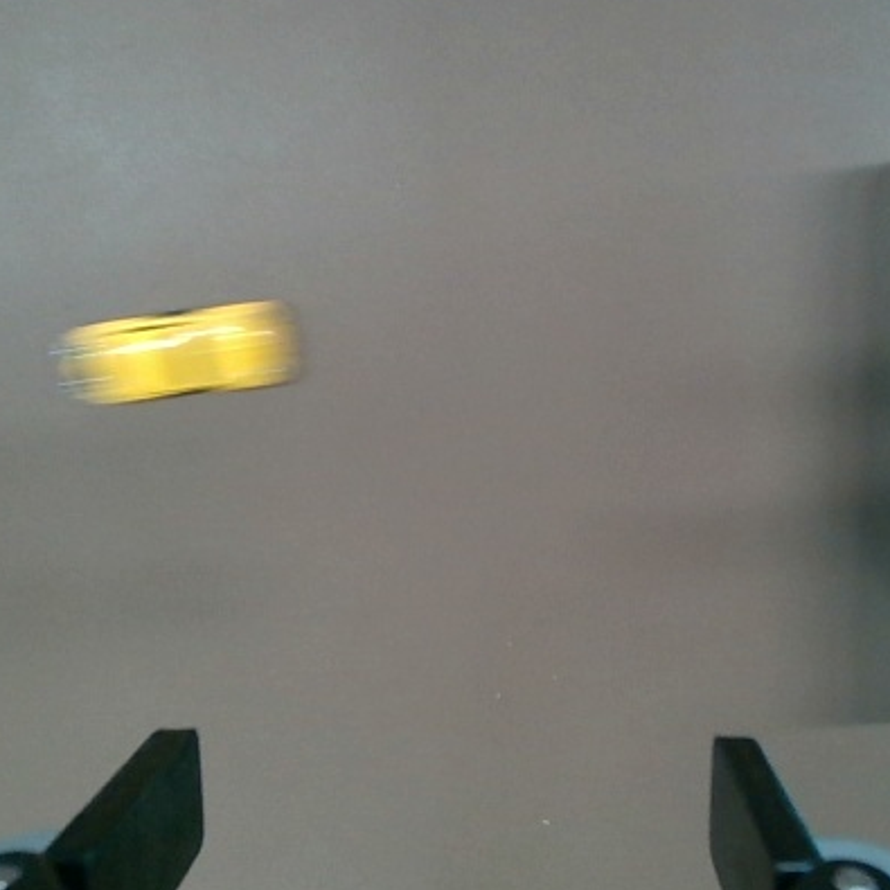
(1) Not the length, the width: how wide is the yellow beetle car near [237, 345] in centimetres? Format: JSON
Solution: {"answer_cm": 4.6}
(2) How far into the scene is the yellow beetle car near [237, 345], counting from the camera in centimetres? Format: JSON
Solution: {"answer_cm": 49.3}
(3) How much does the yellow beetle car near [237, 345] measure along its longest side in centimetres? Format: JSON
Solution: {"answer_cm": 14.1}
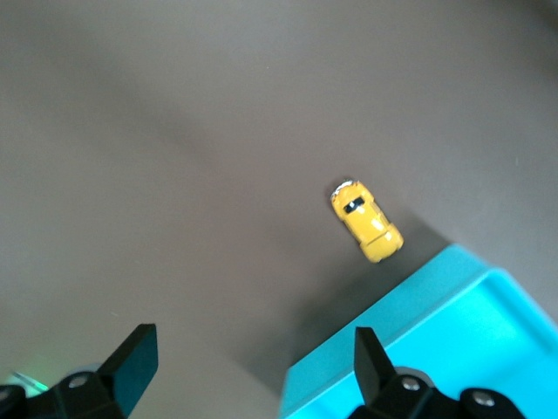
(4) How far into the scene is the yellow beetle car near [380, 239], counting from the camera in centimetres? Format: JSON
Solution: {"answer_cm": 39.9}
